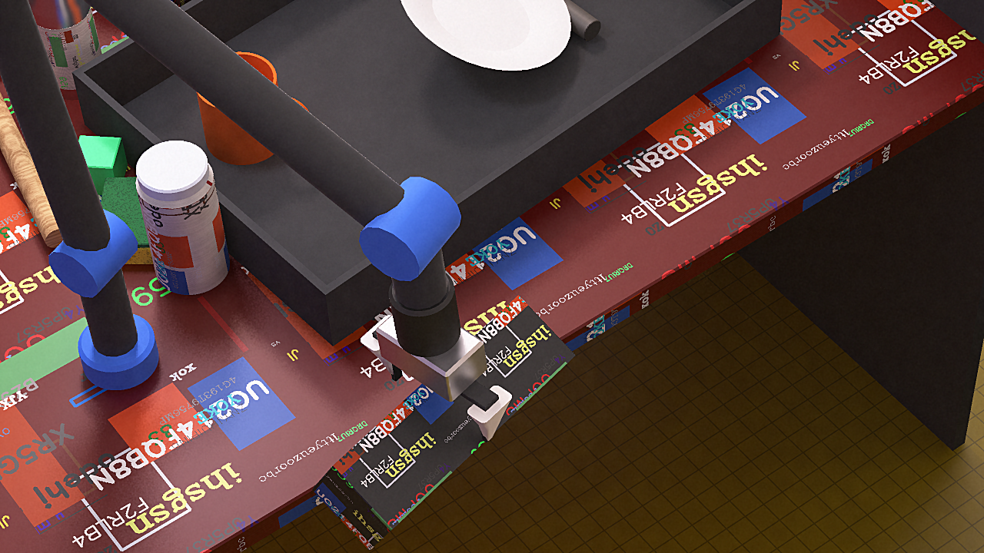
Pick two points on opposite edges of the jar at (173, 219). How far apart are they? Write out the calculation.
Actual span ≈ 7.1 cm
Edges: (144, 225), (219, 210)
Apparent span = √((219 − 144)² + (225 − 210)²) = 76 px
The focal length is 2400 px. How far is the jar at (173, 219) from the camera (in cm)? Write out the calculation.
Depth = focal length × actual span ÷ apparent span = 2400 × 7.1 ÷ 76 = 224.2 cm
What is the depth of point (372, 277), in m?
2.23
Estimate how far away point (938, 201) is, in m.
2.69
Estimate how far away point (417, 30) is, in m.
2.51
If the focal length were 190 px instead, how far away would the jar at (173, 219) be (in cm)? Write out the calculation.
Depth = focal length × actual span ÷ apparent span = 190 × 7.1 ÷ 76 = 17.8 cm
